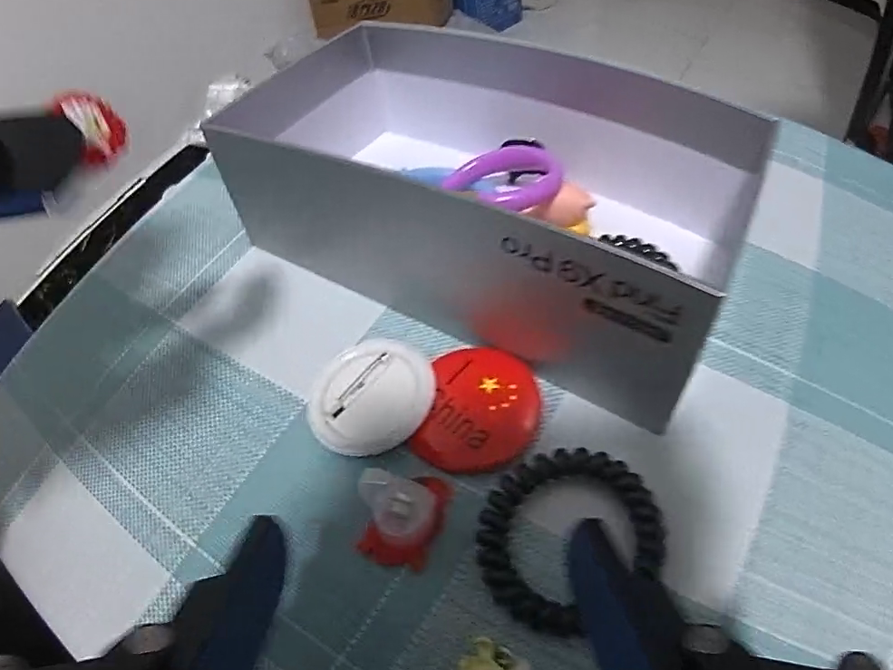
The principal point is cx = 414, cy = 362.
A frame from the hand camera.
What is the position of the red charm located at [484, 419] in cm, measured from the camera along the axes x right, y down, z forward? 1.6, 1.1, 16.1
